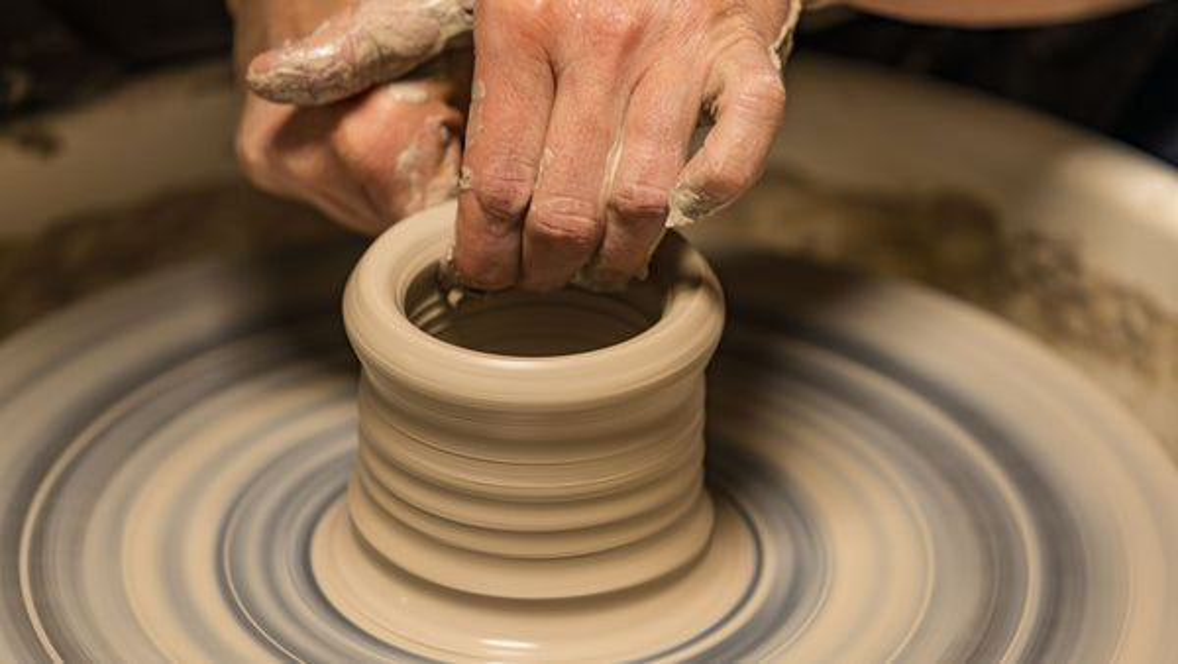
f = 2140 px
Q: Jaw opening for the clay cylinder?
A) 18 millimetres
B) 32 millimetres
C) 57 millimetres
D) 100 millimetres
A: D) 100 millimetres
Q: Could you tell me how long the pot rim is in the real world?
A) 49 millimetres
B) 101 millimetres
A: B) 101 millimetres
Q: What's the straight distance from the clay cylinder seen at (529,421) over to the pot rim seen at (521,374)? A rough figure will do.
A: 14 millimetres.
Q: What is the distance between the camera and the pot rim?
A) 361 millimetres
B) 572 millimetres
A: B) 572 millimetres
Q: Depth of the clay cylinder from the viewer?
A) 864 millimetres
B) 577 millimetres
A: B) 577 millimetres
